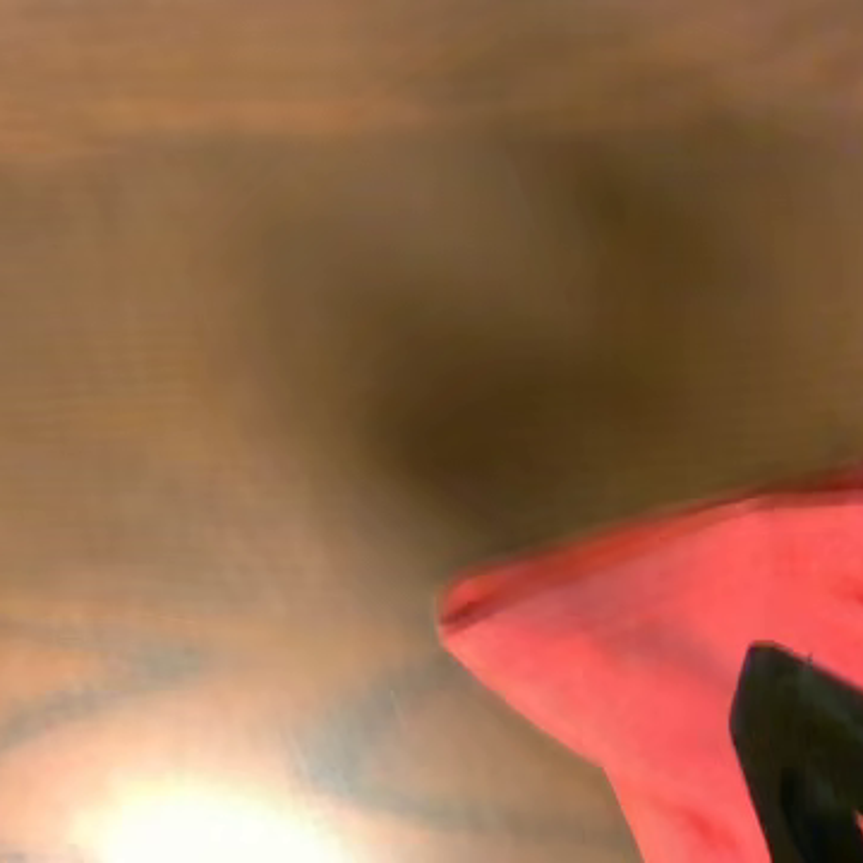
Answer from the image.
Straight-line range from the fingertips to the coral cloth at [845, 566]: 204 millimetres.
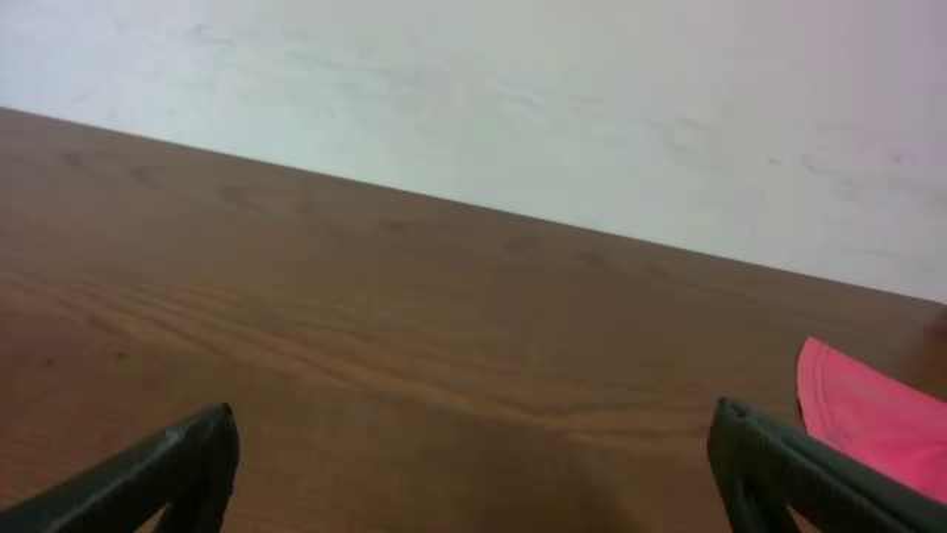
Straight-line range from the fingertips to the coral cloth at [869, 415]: 443 millimetres.
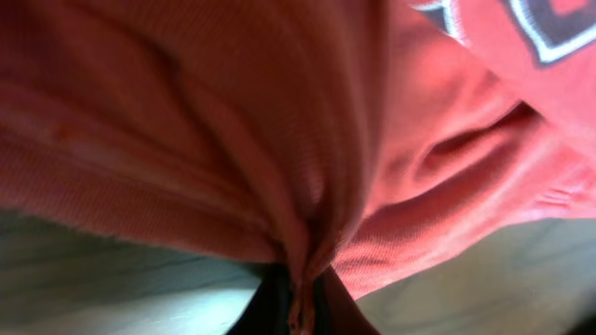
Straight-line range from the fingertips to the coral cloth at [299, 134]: 45 millimetres.
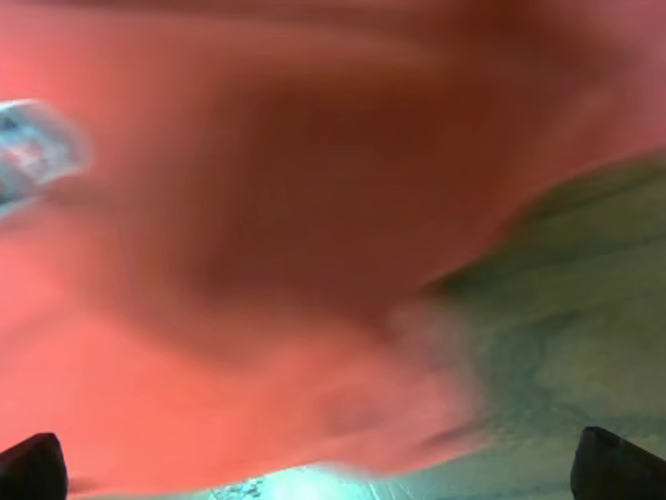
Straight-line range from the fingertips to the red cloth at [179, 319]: 94 millimetres.
